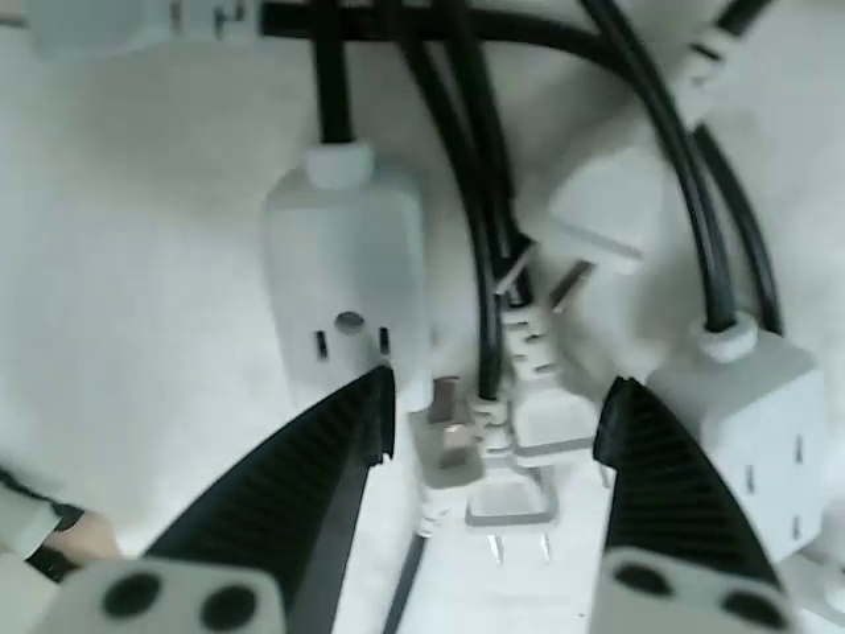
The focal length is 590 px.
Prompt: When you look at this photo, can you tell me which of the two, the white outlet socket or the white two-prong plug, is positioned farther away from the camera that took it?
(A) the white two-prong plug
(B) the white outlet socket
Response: (A)

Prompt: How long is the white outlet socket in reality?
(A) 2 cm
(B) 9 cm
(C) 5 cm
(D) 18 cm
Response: (C)

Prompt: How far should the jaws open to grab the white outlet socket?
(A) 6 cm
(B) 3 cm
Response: (B)

